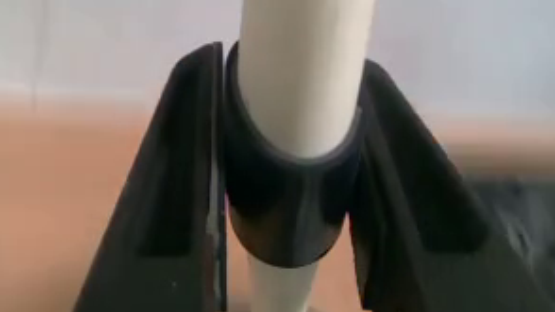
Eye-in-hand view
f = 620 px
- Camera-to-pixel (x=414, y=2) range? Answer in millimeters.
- Roughly 709 millimetres
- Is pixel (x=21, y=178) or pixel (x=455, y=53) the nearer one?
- Pixel (x=21, y=178)
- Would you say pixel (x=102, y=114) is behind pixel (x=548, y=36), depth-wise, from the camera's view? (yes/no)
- No
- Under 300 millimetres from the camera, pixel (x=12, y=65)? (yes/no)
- No
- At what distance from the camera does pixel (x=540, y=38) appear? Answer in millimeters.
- Roughly 818 millimetres
